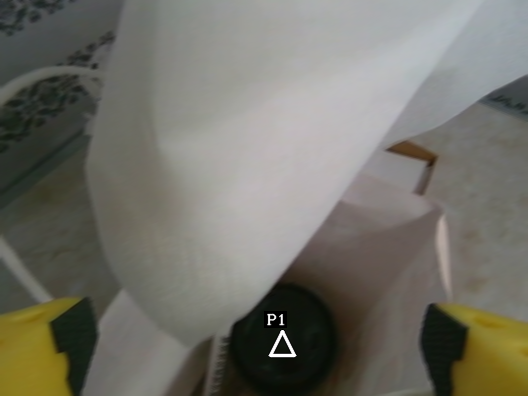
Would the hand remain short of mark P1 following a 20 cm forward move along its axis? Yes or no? No
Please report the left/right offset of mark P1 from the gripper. Right by 2.0 cm
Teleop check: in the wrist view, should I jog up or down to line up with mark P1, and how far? Down by 19.5 cm
